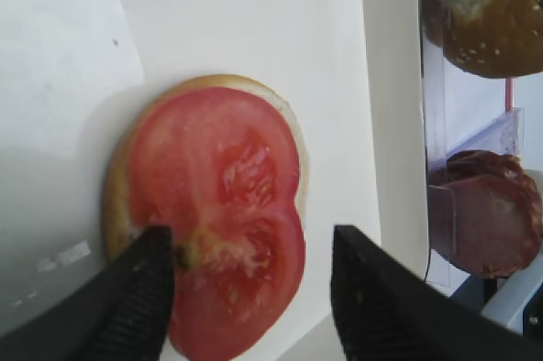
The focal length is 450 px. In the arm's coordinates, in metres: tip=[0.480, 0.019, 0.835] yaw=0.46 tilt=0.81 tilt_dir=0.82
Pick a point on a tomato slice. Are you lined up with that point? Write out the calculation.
Tomato slice: pixel (217, 217)
Going straight down, the gripper lands at: (201, 240)
Error right in the image ~ 0.005 m
Error up in the image ~ 0.006 m
Image right, in the arm's axes = (cos(yaw), sin(yaw)) = (cos(0.46), sin(0.46)) = (0.896, 0.444)
Image up, in the arm's axes = (-sin(yaw), cos(yaw)) = (-0.444, 0.896)
Move = error right * image right + error up * image up = 0.005 * (0.896, 0.444) + 0.006 * (-0.444, 0.896) = (0.002, 0.008) m
Goal = tip + move = (0.480, 0.019) + (0.002, 0.008) = (0.482, 0.027) m
Length of the move = sqrt(0.002**2 + 0.008**2) = 0.008 m
Lined up (within 0.02 m)? 0.008 < 0.02, so yes
